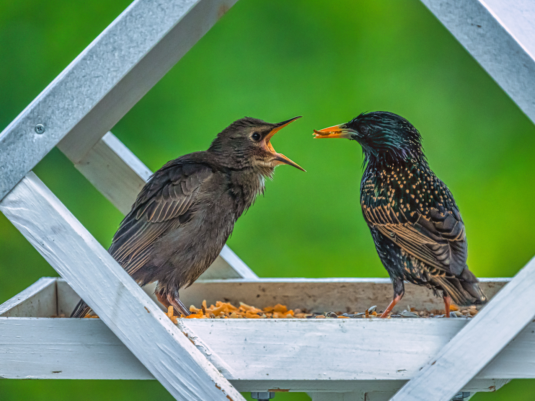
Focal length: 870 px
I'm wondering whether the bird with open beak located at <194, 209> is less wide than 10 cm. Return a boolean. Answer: True
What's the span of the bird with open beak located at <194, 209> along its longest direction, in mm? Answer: Around 195 mm long.
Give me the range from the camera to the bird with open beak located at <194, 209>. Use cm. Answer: That's 57.6 cm.
